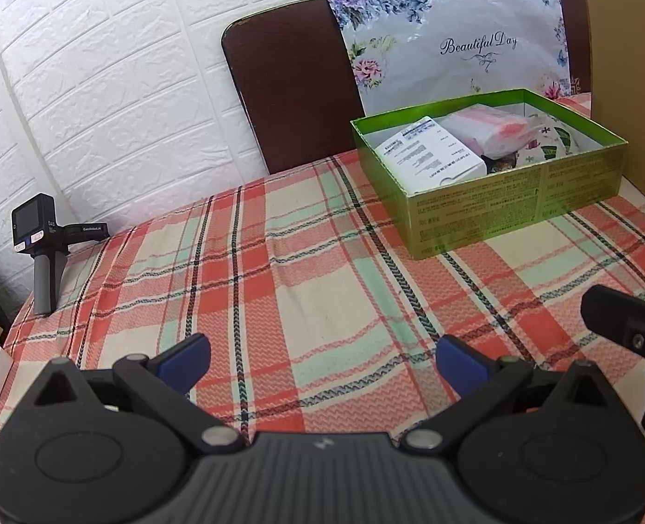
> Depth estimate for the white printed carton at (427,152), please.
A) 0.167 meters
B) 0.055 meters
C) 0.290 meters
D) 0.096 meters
C
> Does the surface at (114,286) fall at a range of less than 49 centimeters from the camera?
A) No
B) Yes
B
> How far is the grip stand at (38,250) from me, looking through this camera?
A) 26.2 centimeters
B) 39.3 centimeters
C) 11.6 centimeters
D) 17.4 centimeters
B
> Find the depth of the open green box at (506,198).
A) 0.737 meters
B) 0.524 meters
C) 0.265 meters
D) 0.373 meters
C
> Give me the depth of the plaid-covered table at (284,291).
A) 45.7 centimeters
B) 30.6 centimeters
B
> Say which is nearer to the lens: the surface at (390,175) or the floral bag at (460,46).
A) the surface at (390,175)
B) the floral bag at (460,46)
A
